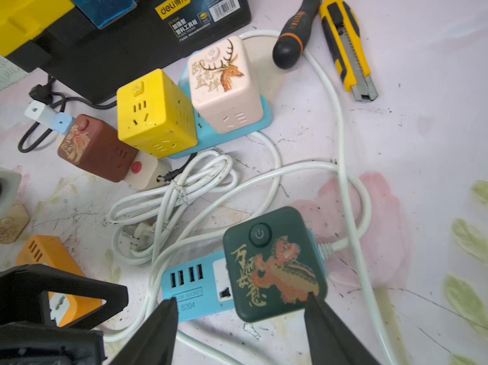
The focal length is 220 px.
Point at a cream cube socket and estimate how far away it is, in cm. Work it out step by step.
Pixel: (225, 95)
Edges: (190, 97), (251, 77)
Size in pixels = sqrt((251 - 190)^2 + (97 - 77)^2) = 64 px
Real size: about 5.7 cm
Depth = focal length * real size / size in pixels = 220 * 5.7 / 64 = 19.6 cm
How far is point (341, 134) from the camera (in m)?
0.212
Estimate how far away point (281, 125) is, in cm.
26.6
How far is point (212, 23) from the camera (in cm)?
32.6
